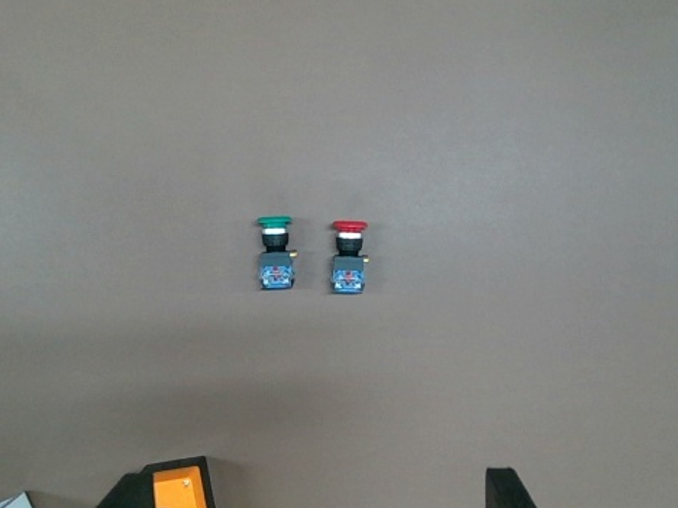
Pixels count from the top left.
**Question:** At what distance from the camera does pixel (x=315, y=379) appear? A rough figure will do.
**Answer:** 64 centimetres.

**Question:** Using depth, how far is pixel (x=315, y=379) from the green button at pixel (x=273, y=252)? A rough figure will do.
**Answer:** 15 centimetres.

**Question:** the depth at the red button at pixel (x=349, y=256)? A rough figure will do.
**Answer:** 61 centimetres.

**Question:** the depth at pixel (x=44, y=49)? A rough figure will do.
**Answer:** 63 centimetres.

